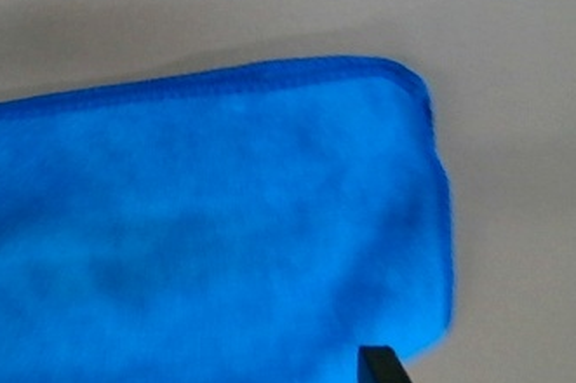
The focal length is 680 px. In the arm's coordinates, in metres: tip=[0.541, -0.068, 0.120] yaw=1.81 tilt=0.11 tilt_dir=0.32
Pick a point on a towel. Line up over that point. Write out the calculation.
Towel: at (77, 268)
Spot straight below the gripper: (172, 201)
Offset right in the image ≈ -0.041 m
Offset up in the image ≈ -0.029 m
Image right, in the arm's axes = (cos(yaw), sin(yaw)) = (cos(1.81), sin(1.81)) = (-0.237, 0.972)
Image up, in the arm's axes = (-sin(yaw), cos(yaw)) = (-0.972, -0.237)
Move = offset right × image right + offset up × image up = -0.041 × (-0.237, 0.972) + (-0.029) × (-0.972, -0.237) = (0.038, -0.033) m
Goal = tip + move = (0.541, -0.068) + (0.038, -0.033) = (0.579, -0.101) m
Distance to move = √(0.038² + (-0.033)²) = 0.050 m
Lined up to begin with (within 0.02 m)? 0.050 ≥ 0.02, so no
